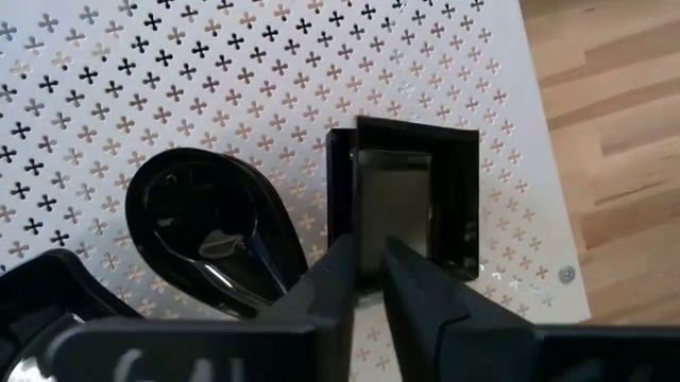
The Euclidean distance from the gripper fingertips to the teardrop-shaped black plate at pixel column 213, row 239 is 6.4 centimetres.
